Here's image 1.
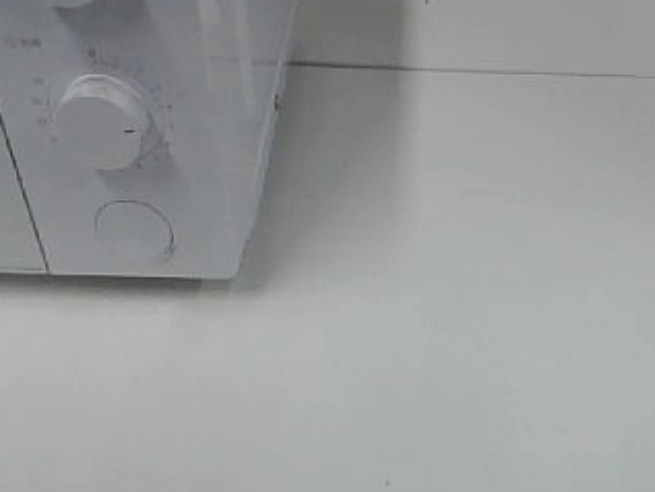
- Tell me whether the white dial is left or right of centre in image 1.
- left
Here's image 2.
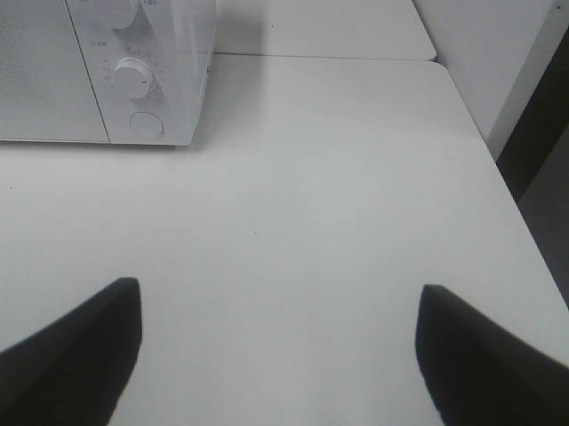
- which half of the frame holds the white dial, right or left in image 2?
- left
